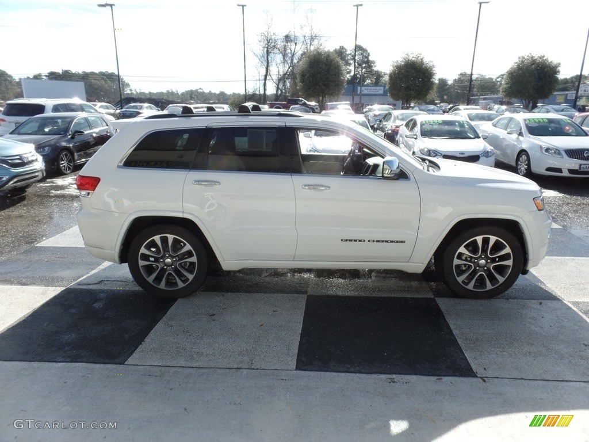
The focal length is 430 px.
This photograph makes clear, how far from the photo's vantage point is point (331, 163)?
5.27 m

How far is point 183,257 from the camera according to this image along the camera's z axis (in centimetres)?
438

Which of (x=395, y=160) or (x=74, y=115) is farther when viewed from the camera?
(x=74, y=115)

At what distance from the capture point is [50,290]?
4.71m

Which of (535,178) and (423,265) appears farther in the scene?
(535,178)

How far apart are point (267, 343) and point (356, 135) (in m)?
2.12

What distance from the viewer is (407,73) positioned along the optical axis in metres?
34.4

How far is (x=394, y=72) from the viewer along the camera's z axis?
3491 cm

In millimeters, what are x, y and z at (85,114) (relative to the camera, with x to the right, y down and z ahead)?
(-6051, -3088, 12477)

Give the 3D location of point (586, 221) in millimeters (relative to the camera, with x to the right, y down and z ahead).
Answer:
(4924, 15, 7258)

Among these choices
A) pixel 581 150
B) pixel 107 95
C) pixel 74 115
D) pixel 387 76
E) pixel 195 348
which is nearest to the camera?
pixel 195 348

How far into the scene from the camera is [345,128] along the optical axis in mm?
4211

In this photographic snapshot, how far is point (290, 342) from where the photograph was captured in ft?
12.1

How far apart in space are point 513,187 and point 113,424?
3.94 meters

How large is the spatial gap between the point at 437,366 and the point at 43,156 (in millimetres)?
10703

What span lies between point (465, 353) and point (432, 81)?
3526cm

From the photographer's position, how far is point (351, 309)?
4215mm

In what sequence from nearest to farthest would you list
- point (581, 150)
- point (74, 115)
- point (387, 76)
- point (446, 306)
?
point (446, 306)
point (581, 150)
point (74, 115)
point (387, 76)

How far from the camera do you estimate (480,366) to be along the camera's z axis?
130 inches

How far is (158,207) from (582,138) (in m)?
10.3

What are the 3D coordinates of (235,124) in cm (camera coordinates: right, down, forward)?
(-58, -96, 428)

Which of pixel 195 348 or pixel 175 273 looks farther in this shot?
pixel 175 273

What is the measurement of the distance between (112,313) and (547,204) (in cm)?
802
